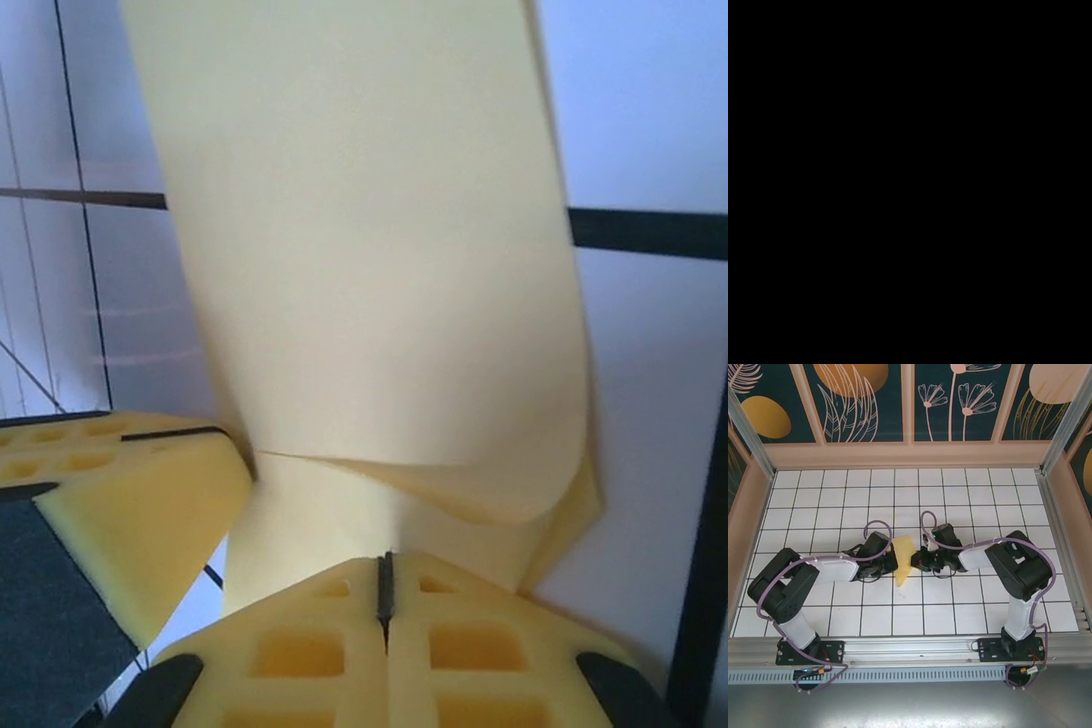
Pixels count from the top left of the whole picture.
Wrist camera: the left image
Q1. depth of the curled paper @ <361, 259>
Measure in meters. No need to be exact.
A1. 0.09 m.

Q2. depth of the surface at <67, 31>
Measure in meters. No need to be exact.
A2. 0.18 m.

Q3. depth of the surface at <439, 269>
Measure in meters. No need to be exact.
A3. 0.08 m.

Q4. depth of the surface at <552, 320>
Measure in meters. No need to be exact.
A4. 0.07 m.

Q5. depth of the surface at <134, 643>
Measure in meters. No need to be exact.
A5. 0.11 m.

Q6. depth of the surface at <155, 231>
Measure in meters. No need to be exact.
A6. 0.15 m.

